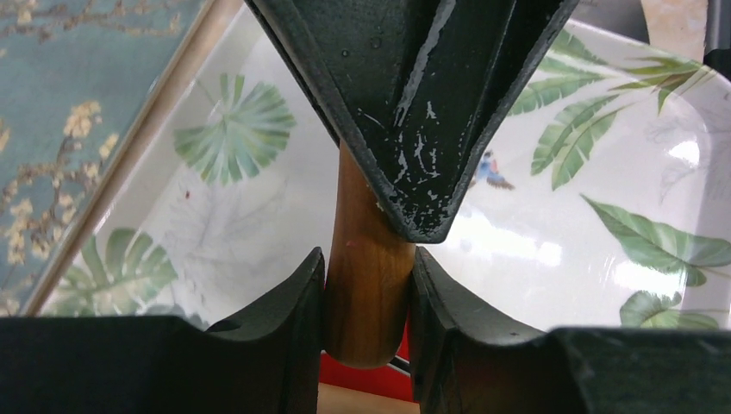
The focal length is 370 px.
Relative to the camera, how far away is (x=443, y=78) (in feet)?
0.26

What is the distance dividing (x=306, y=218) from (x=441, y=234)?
0.390 feet

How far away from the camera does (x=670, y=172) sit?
0.700 ft

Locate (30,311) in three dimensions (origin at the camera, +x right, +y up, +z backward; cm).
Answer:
(-17.7, -5.4, -19.1)

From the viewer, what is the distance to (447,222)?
99 mm

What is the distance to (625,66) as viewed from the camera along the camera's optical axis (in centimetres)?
23.0

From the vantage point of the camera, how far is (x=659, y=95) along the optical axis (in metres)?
0.23

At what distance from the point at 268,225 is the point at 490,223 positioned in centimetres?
12.2

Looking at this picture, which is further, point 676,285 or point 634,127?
point 634,127

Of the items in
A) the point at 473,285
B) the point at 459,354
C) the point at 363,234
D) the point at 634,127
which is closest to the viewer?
the point at 459,354

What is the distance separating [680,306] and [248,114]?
262mm

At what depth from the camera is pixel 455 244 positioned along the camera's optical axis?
0.20 meters

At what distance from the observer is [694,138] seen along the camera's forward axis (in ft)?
0.72

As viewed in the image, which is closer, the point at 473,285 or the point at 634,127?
the point at 473,285

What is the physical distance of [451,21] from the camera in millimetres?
73

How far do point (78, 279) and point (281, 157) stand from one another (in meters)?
0.12

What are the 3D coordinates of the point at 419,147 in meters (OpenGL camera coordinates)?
(0.011, 0.014, -0.086)

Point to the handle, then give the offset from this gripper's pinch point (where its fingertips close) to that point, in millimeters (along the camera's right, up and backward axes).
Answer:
[365,294], offset (-2, -6, 40)
